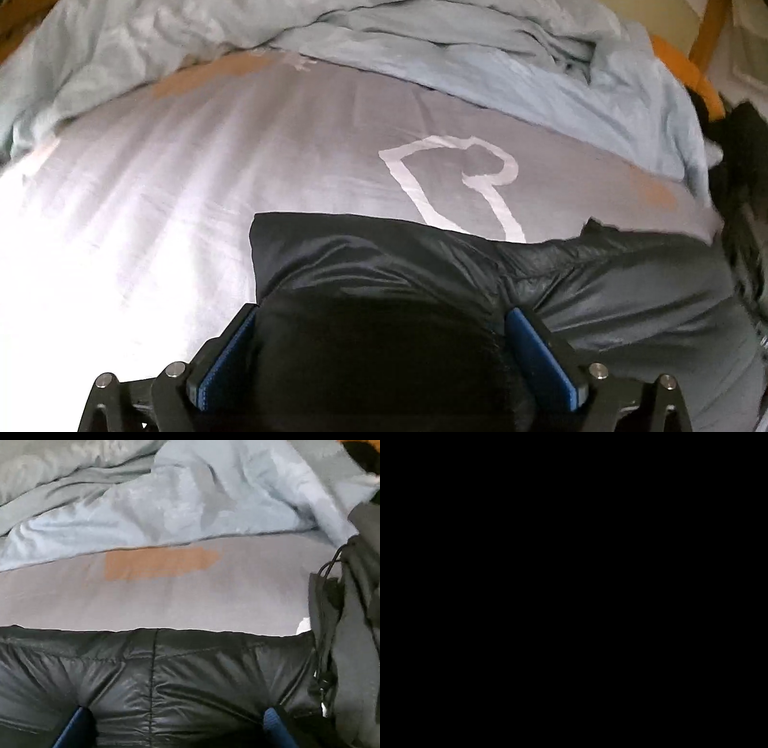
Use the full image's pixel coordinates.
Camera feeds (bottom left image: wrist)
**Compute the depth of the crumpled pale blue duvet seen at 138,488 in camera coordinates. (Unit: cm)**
31.1 cm

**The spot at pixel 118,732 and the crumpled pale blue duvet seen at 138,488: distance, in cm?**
30.2 cm

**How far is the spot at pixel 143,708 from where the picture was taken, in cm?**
10.0 cm

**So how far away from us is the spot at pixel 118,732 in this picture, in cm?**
9.6 cm

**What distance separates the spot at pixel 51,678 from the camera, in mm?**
106 mm

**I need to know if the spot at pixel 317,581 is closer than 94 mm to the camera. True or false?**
False

